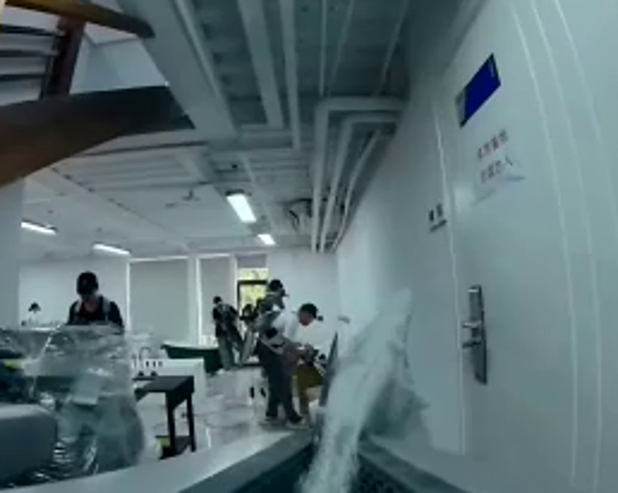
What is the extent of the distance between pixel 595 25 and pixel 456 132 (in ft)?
2.348

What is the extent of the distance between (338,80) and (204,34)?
855mm

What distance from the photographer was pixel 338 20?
159.5cm

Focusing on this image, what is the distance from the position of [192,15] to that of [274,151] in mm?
1337

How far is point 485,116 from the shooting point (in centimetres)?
102.8

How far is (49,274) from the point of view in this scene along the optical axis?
4698mm

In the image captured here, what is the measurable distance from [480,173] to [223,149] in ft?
6.559

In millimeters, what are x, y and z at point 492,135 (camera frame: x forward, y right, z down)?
(1000, 557, -344)

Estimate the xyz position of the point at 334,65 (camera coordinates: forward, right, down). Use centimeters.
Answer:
(188.2, 13.2, -100.6)

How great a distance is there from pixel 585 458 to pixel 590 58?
863 mm

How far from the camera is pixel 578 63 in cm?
60.7

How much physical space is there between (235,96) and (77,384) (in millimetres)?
2048

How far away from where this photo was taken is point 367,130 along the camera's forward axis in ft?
7.824

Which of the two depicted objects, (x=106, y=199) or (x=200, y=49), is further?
(x=106, y=199)

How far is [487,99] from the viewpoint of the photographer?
1.001 meters

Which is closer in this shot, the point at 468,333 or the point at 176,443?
the point at 468,333

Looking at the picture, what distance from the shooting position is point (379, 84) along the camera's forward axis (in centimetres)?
197.1

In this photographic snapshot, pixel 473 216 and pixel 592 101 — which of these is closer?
pixel 592 101

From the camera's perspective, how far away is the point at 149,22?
52.89 inches

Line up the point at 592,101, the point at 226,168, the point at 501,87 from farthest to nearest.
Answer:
the point at 226,168 > the point at 501,87 > the point at 592,101

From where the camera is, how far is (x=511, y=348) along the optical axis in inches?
37.28

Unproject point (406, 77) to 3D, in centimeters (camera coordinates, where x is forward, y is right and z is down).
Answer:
(190.1, 54.3, -96.4)

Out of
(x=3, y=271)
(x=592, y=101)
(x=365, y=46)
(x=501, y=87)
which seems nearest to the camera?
(x=592, y=101)
